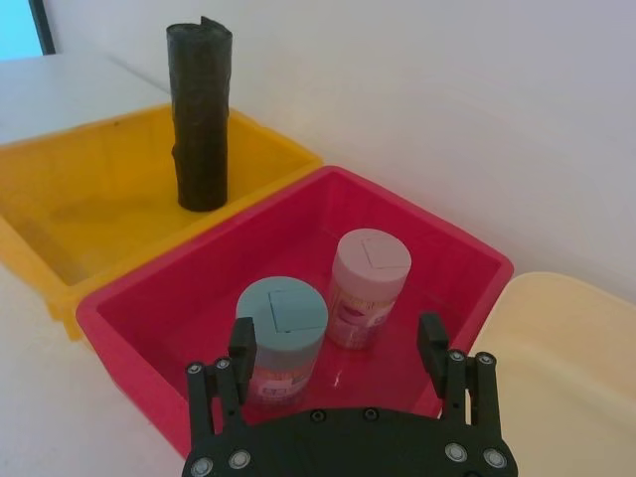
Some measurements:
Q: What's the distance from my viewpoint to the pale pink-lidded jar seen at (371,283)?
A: 23.7 centimeters from the camera.
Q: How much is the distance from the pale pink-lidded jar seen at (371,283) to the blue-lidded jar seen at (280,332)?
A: I'd say 6.9 centimeters.
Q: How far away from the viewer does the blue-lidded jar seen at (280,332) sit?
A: Its depth is about 19.5 centimeters.
